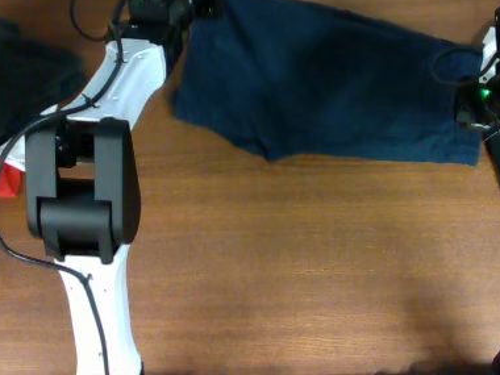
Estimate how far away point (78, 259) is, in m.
0.586
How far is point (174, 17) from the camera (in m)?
0.802
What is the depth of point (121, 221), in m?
0.560
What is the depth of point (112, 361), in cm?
64.6
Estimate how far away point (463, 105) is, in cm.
80.4
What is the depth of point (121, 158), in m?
0.551
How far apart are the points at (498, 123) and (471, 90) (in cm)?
5.6
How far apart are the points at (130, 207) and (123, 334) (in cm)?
16.7
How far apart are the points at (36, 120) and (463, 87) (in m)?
0.534
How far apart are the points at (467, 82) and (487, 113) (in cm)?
5.4
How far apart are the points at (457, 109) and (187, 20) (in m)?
0.390
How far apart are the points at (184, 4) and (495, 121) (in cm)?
44.8
